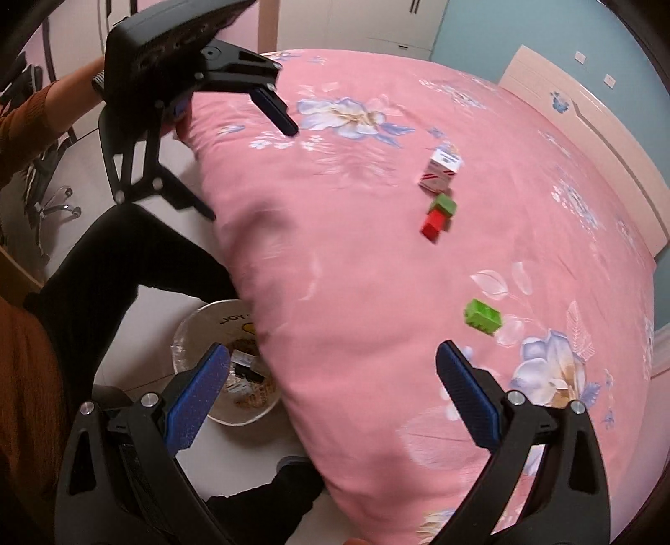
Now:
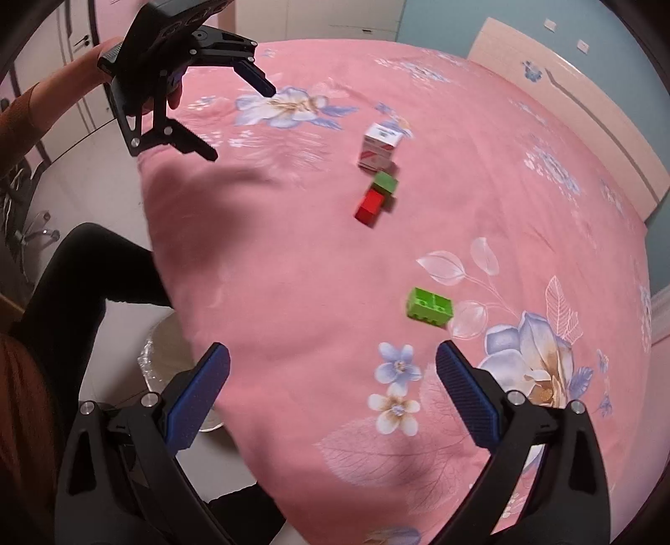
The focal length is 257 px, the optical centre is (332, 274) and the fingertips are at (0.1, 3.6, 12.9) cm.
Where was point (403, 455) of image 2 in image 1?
[463, 440]
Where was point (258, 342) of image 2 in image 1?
[347, 337]
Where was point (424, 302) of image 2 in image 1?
[481, 312]
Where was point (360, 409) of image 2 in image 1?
[434, 399]
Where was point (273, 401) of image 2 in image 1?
[360, 391]
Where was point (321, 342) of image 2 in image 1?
[400, 340]
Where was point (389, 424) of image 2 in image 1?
[455, 412]
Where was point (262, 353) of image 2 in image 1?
[350, 346]
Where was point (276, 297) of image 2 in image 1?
[362, 296]
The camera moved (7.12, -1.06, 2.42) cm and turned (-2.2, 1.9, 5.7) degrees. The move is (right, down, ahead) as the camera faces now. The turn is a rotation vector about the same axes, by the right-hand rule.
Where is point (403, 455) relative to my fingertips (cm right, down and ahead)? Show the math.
Match in image 1: (463, 440)
Lens distortion: too large to triangulate
Depth by eye ≈ 16.1 cm
Right of the camera ≈ 5.6 cm
Down from the camera ≈ 14.3 cm
Offset = (right, down, depth) − fingertips = (5.6, 14.3, 16.1) − (0.1, 3.6, 12.9) = (5.5, 10.7, 3.2) cm
Between the fingers? no
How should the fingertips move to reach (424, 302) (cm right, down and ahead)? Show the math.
Match in image 1: (481, 312)
Lens distortion: too large to triangulate
Depth by eye ≈ 22.9 cm
Right of the camera ≈ 8.7 cm
Down from the camera ≈ 2.6 cm
Offset = (right, down, depth) − fingertips = (8.7, 2.6, 22.9) − (0.1, 3.6, 12.9) = (8.6, -1.0, 10.0) cm
Between the fingers? no
